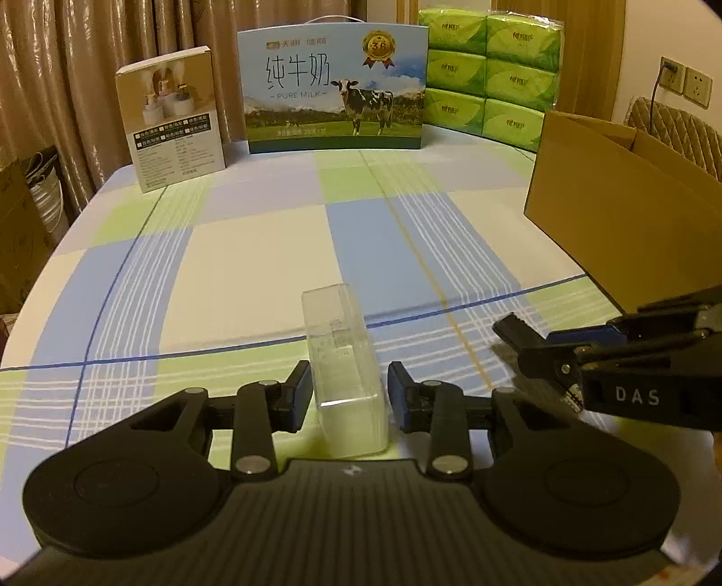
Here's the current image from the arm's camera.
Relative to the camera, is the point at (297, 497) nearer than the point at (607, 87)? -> yes
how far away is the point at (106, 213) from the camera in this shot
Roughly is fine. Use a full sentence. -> The point at (106, 213) lies at roughly 369 mm from the camera.
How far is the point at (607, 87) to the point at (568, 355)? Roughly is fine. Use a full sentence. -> The point at (568, 355) lies at a distance from the point at (607, 87) of about 976 mm.
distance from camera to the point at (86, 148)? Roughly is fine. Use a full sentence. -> The picture puts the point at (86, 148) at a depth of 993 mm.
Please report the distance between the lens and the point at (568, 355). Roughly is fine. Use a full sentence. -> The point at (568, 355) sits 144 mm from the camera.
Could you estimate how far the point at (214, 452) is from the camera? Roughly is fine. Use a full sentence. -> The picture puts the point at (214, 452) at a depth of 163 mm.
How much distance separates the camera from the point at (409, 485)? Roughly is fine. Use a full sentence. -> The estimated depth of the point at (409, 485) from the camera is 55 mm.
